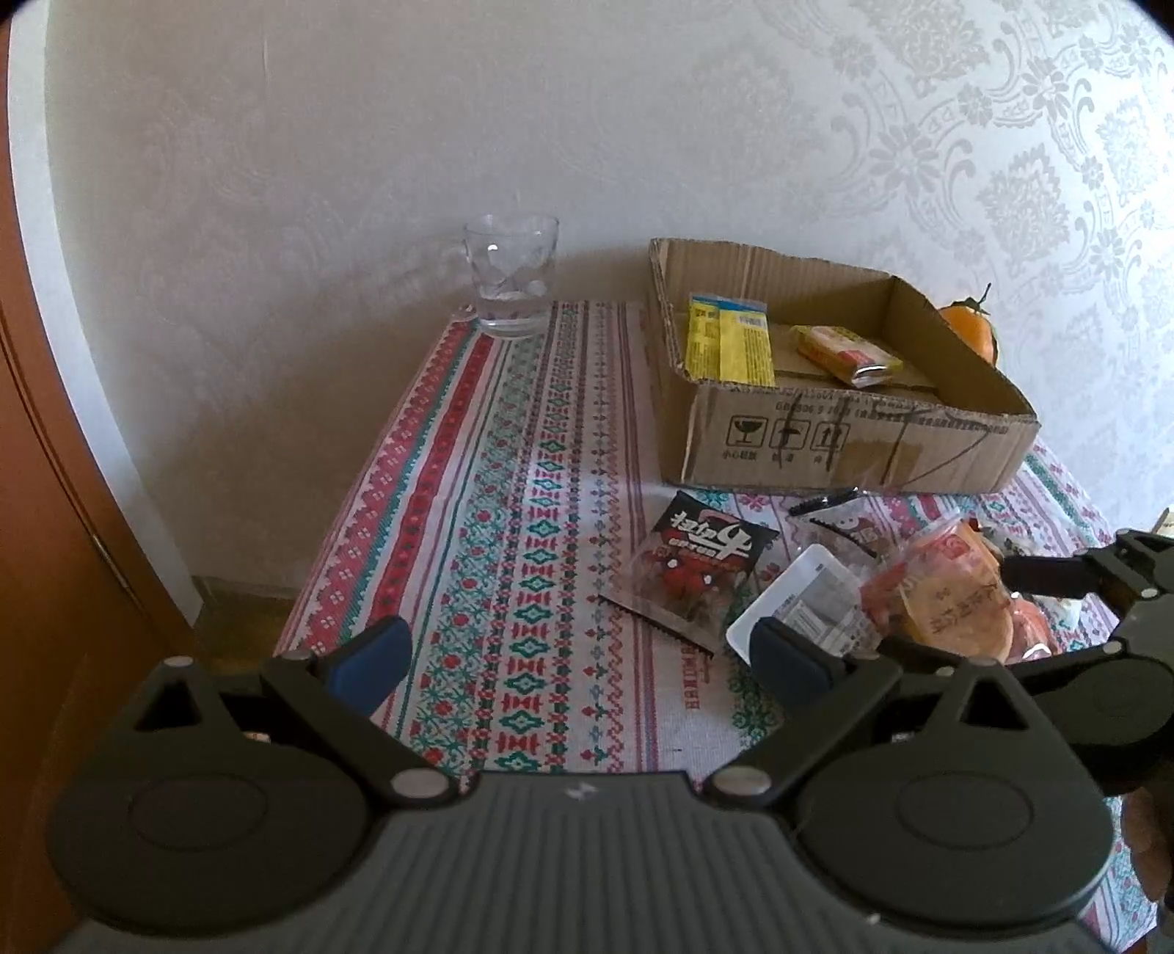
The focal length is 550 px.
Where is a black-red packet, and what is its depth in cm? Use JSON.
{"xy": [687, 571], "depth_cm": 23.8}
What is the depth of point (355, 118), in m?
0.383
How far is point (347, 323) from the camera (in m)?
0.517
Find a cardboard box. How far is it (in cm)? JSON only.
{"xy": [952, 428], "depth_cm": 26.5}
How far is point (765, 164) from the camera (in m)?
0.411
